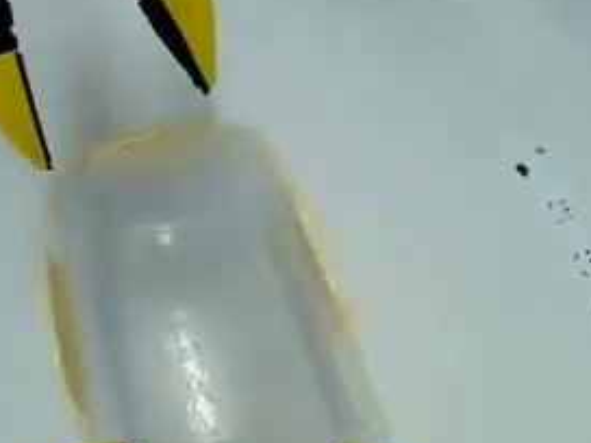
Prompt: Which is further into the scene, pixel [333, 385] or pixel [357, 181]?
A. pixel [357, 181]
B. pixel [333, 385]
Response: A.

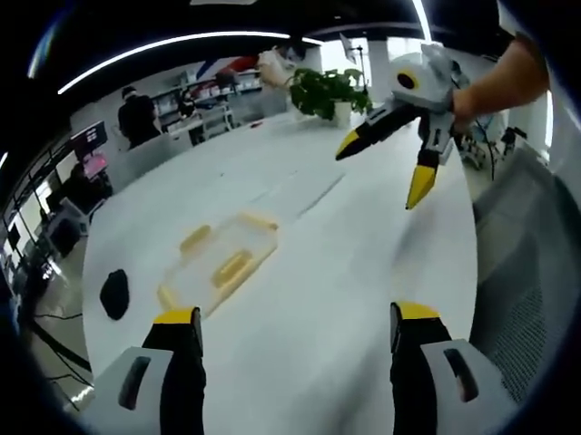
Prompt: Which is further into the scene, pixel [413, 316] or the white table @ [327, 299]?
A. the white table @ [327, 299]
B. pixel [413, 316]
Response: A.

